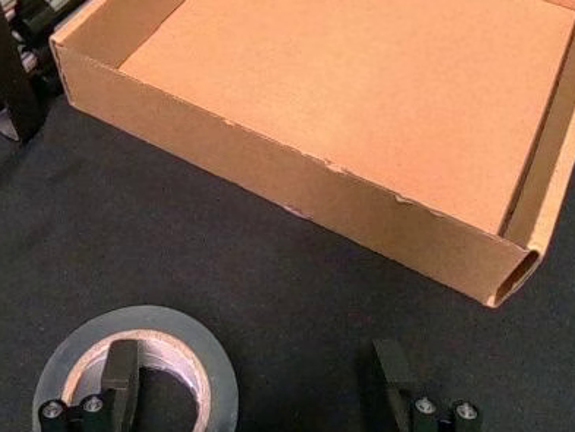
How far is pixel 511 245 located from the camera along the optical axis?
0.623ft

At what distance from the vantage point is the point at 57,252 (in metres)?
0.21

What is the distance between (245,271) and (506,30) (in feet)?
0.66

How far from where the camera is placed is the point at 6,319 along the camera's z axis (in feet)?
0.65

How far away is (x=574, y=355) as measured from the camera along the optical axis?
0.21 meters

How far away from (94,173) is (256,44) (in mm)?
108

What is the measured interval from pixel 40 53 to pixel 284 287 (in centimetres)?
14.0

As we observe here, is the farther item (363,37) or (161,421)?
(363,37)

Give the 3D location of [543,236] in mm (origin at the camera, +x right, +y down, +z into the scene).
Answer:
(82, 6, 193)

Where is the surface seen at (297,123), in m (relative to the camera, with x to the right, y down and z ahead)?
(0.004, -0.042, 0.261)

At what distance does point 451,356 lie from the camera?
0.21 metres

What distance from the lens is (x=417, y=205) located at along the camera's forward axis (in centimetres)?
19.4

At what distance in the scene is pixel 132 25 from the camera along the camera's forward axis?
0.27 meters

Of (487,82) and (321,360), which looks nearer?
(321,360)

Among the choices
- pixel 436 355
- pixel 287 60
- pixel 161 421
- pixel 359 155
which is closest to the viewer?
pixel 161 421

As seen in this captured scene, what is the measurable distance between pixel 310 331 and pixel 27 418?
0.10m

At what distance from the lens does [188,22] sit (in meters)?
0.29

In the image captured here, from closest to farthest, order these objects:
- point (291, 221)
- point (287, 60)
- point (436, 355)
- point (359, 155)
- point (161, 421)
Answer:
point (161, 421) → point (436, 355) → point (291, 221) → point (359, 155) → point (287, 60)

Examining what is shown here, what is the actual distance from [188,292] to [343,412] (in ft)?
0.22

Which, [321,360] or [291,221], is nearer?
[321,360]

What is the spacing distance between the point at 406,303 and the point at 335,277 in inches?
1.06

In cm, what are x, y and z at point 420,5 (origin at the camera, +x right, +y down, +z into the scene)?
(7.3, -11.6, 31.7)

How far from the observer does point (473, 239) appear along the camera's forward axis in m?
0.19
